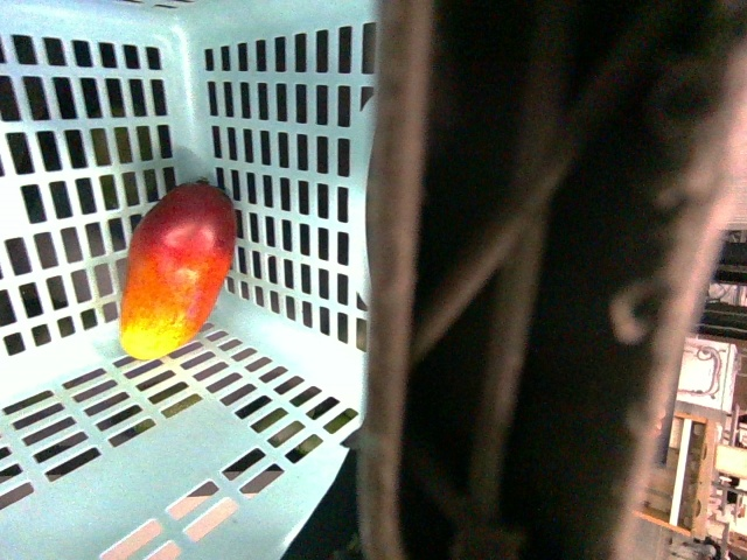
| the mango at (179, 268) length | 4.3 inches. |
